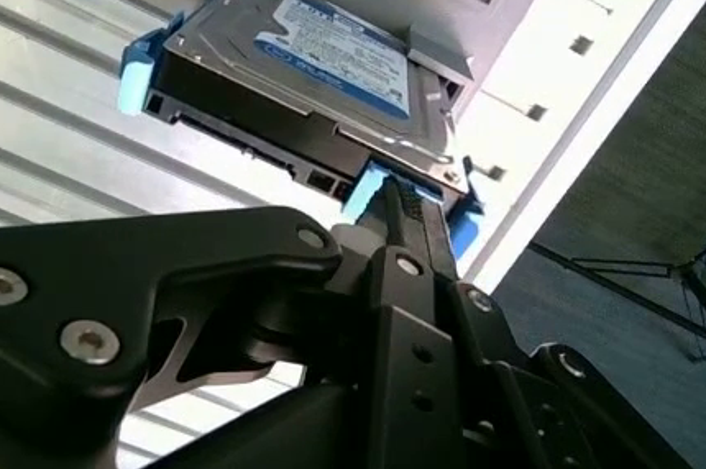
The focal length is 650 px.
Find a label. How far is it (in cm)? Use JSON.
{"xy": [325, 54], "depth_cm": 23.9}
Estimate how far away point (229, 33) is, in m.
0.210
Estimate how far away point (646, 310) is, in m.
1.398
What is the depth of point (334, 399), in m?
0.087
